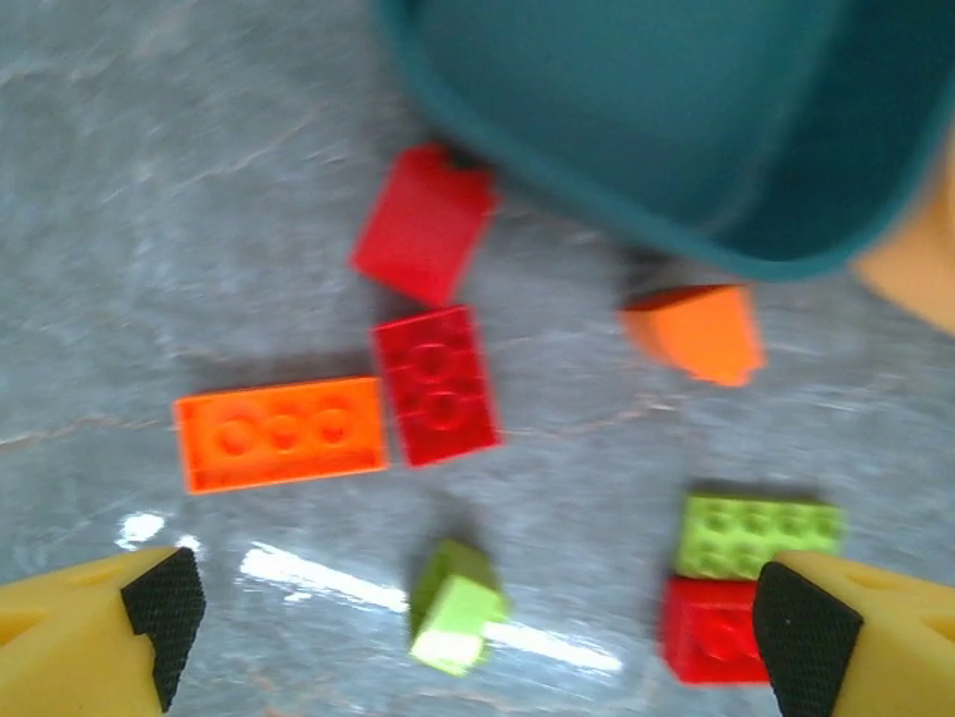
1. If the photo were cut vertically halfway between the long orange brick near (279, 432) and the small green brick near (455, 608), would the long orange brick near (279, 432) be on the right or left piece?
left
2. When shrinking the frame from the right edge only, which survives the crop longest, the long orange brick near (279, 432) or the red brick near (434, 384)?
the long orange brick
3. Which of the small green brick near (455, 608) or the long orange brick near (279, 432) survives longer if the picture is cropped downward from its top?
the small green brick
